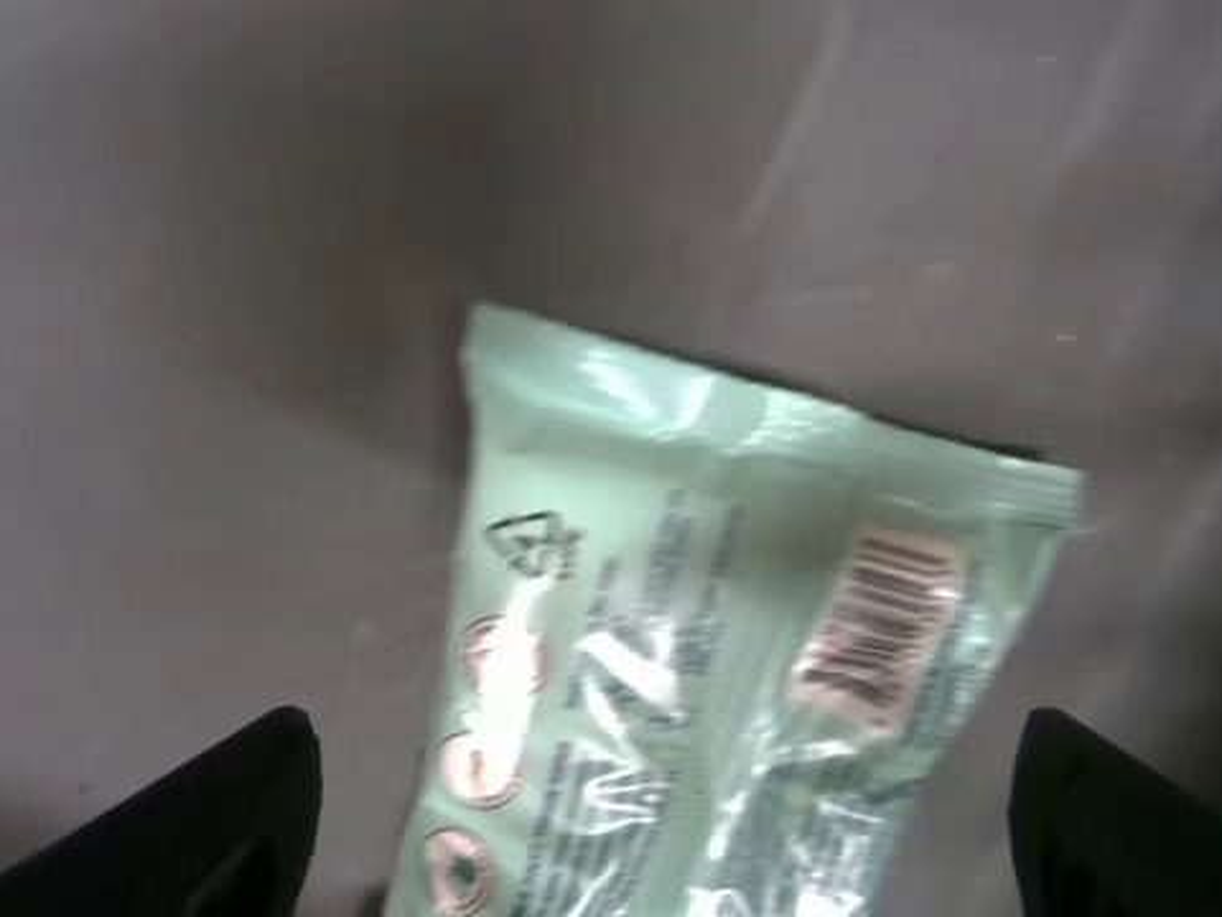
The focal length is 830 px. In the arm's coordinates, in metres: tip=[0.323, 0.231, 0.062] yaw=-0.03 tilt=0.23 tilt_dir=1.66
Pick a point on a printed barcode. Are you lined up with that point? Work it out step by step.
Printed barcode: at (894, 597)
Spot straight below the gripper: (652, 632)
Error right in the image ≈ 0.036 m
Error up in the image ≈ 0.008 m
Image right, in the arm's axes = (cos(yaw), sin(yaw)) = (cos(-0.03), sin(-0.03)) = (1.000, -0.030)
Image up, in the arm's axes = (-sin(yaw), cos(yaw)) = (0.030, 1.000)
Move = error right × image right + error up × image up = 0.036 × (1.000, -0.030) + 0.008 × (0.030, 1.000) = (0.036, 0.007) m
Goal = tip + move = (0.323, 0.231) + (0.036, 0.007) = (0.359, 0.238) m
Length of the move = √(0.036² + 0.007²) = 0.037 m
Lined up (within 0.02 m)? 0.037 ≥ 0.02, so no
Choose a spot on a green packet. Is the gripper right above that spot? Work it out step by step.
Green packet: at (754, 564)
Spot straight below the gripper: (652, 632)
Error right in the image ≈ 0.016 m
Error up in the image ≈ 0.011 m
Image right, in the arm's axes = (cos(yaw), sin(yaw)) = (cos(-0.03), sin(-0.03)) = (1.000, -0.030)
Image up, in the arm's axes = (-sin(yaw), cos(yaw)) = (0.030, 1.000)
Move = error right × image right + error up × image up = 0.016 × (1.000, -0.030) + 0.011 × (0.030, 1.000) = (0.016, 0.011) m
Goal = tip + move = (0.323, 0.231) + (0.016, 0.011) = (0.339, 0.242) m
Length of the move = √(0.016² + 0.011²) = 0.019 m
Lined up (within 0.02 m)? 0.019 < 0.02, so yes
